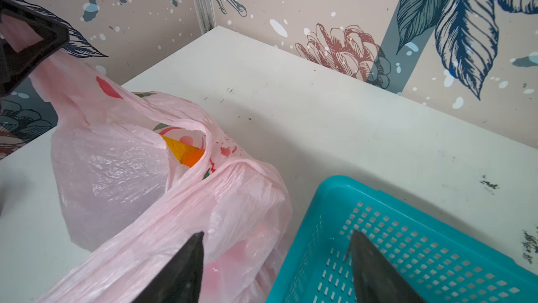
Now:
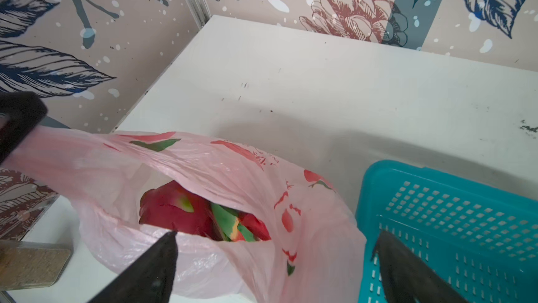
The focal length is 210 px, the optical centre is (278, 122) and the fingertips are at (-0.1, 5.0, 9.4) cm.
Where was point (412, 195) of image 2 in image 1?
[364, 219]
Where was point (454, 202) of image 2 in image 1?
[404, 232]
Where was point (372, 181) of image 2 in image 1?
[326, 194]
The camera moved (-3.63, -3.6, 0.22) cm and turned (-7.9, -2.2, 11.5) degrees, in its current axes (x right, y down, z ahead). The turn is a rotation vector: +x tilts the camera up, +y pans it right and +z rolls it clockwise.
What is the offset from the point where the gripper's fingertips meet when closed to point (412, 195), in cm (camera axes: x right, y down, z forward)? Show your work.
Match in image 1: (364, 219)
Lens distortion: small
With the camera's turn undone = (364, 219) rotated by (7.9, 2.2, -11.5) degrees = (384, 168)
Parallax in x = 384 - 412 = -28 px
Pixels from centre = 384 - 278 = 106 px
Depth = (focal length * move right - pixels from centre * move ahead) / parallax = (210 * (-3.63) - 106 * 0.22) / (-28) = (-762.3 - 23.32) / (-28) = -785.62 / (-28) = 28.1 cm
Right of the camera: about 18.0 cm
Down from the camera: about 9.2 cm
Offset = (right, down, depth) - fingertips = (18.0, 9.2, 28.1) - (-0.1, 5.0, 9.4) = (18.1, 4.2, 18.7) cm
Would closing now pinch that exact spot? no
